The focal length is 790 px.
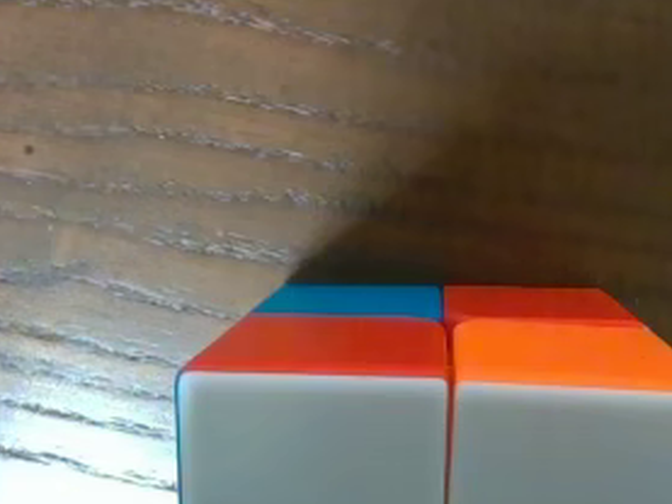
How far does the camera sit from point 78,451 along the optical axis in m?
0.13

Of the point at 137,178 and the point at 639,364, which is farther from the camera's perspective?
the point at 137,178

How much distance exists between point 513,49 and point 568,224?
0.03 m

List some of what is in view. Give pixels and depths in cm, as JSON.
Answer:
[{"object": "cube", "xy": [433, 476], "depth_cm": 7.0}]

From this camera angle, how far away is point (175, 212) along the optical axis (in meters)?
0.12

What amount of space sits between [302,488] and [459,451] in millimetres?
15

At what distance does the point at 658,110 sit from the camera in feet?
0.37

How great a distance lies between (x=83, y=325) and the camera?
12.6 centimetres

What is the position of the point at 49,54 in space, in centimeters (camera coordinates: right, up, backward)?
(-4.1, 2.8, -12.2)

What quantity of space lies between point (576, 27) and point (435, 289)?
4.3cm

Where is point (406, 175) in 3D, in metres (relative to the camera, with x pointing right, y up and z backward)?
(0.011, 0.011, -0.118)

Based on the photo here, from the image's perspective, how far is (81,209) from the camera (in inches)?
4.89

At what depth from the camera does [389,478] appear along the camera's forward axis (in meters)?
0.07

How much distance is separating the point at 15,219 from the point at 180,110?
0.100 feet

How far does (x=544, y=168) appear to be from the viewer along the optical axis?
0.378ft

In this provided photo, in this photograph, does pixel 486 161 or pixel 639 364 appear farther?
pixel 486 161

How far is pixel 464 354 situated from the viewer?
0.08m
